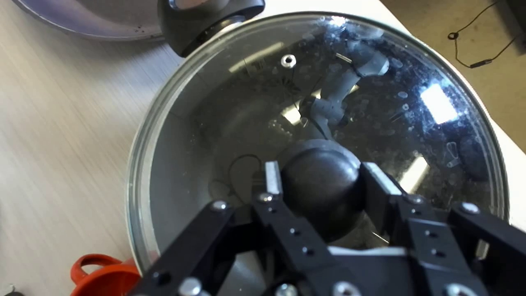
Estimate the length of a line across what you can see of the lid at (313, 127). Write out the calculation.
Real size: about 22.7 cm
Endpoints: (132, 153), (479, 104)
Size in the image = sqrt((479 - 132)^2 + (153 - 104)^2) = 350 px
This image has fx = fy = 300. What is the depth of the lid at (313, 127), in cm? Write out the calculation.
Depth = focal length * real size / size in the image = 300 * 22.7 / 350 = 19.5 cm
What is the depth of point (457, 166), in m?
0.194
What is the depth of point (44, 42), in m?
0.342
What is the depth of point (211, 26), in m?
0.233
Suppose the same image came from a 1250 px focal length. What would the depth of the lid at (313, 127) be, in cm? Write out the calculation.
Depth = focal length * real size / size in the image = 1250 * 22.7 / 350 = 81.1 cm
